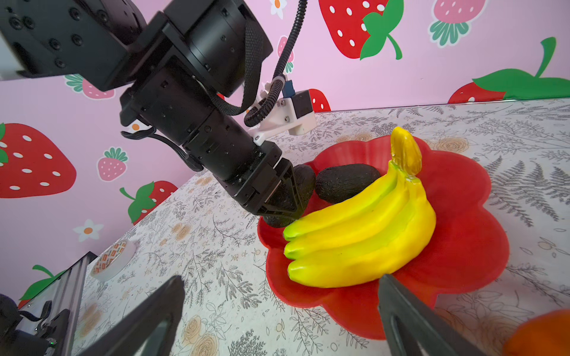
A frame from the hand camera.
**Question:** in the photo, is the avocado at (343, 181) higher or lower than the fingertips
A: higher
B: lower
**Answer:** A

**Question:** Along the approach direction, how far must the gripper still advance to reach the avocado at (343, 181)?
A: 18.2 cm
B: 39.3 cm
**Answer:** A

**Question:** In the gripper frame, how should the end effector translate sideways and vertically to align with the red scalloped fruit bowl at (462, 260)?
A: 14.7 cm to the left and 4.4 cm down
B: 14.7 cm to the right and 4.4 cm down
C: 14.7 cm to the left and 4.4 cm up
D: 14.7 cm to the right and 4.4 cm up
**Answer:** B

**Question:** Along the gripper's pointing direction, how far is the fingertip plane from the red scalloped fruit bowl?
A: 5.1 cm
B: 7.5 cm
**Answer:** A

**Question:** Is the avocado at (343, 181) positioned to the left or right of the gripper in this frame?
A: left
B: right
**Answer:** B

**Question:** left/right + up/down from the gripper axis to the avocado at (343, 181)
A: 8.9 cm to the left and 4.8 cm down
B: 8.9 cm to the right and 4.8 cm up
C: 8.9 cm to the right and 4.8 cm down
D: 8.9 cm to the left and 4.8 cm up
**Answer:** C

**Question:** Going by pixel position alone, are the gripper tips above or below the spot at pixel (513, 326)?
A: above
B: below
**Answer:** A

